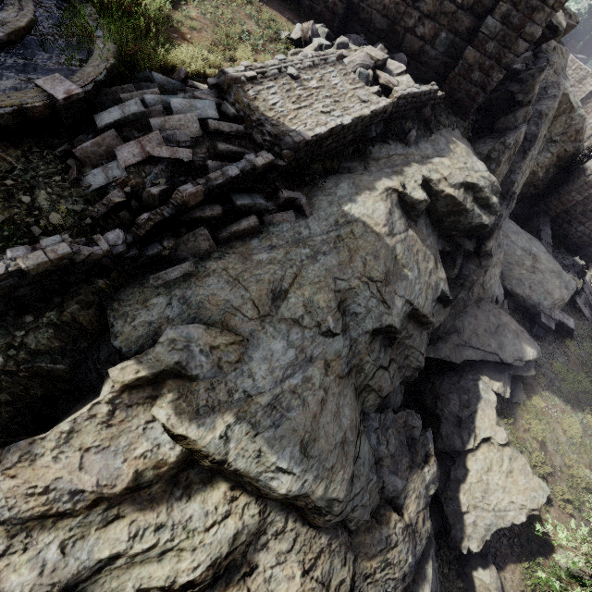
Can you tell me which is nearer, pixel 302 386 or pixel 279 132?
pixel 302 386

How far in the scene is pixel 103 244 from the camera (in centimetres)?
349

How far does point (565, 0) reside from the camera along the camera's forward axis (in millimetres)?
7039

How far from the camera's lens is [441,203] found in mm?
8000

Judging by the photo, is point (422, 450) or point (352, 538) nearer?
point (352, 538)

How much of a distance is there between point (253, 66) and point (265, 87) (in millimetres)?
480

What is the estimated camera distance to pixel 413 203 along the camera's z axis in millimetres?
7094

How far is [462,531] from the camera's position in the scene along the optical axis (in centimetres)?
805

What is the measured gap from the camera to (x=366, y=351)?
17.6ft

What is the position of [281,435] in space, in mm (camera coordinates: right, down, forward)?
(-185, 1795, 3816)

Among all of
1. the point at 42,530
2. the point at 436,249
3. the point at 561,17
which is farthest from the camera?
the point at 561,17

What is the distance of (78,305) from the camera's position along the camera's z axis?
3.58 meters

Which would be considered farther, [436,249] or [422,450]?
[436,249]

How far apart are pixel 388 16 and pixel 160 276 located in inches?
402

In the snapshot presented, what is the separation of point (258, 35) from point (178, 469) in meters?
9.70

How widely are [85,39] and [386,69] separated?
6.81m

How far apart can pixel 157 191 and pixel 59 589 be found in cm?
456

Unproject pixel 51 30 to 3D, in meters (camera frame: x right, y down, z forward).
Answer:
(-4.11, -4.46, 4.97)

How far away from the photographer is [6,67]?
14.2ft

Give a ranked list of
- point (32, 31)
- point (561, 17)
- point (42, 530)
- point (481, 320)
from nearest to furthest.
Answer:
1. point (42, 530)
2. point (32, 31)
3. point (481, 320)
4. point (561, 17)

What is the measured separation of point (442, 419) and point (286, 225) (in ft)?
27.4

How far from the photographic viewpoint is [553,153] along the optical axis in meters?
17.8

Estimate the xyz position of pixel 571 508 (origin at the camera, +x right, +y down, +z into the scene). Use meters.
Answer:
(10.54, 8.13, 11.34)
